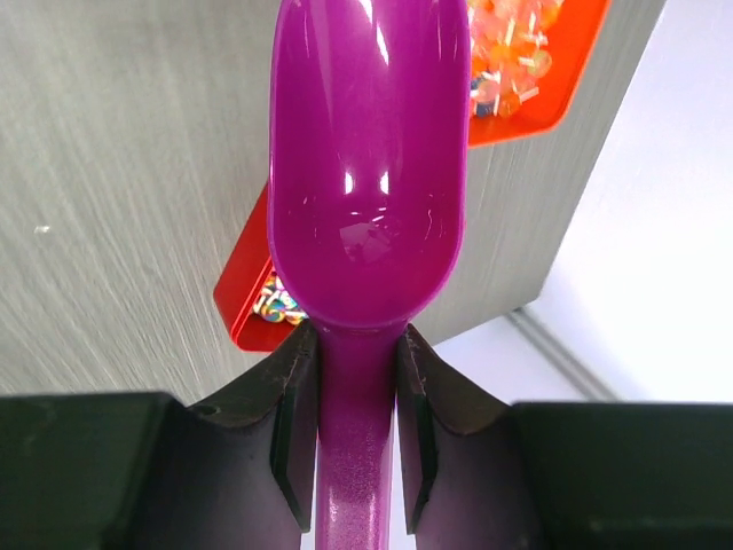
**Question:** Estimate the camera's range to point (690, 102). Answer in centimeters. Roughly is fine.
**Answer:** roughly 48 centimeters

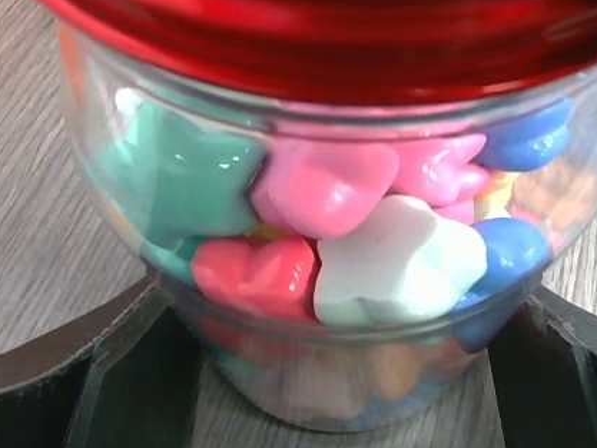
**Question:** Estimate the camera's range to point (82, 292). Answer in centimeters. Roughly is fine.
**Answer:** roughly 16 centimeters

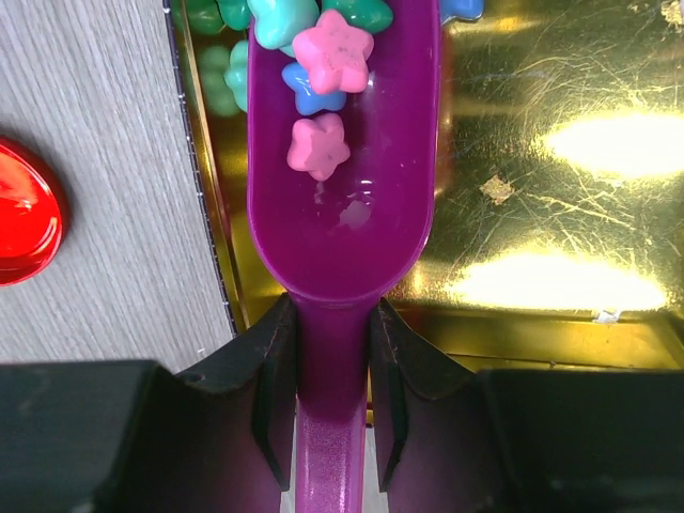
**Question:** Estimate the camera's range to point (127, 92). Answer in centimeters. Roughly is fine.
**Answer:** roughly 17 centimeters

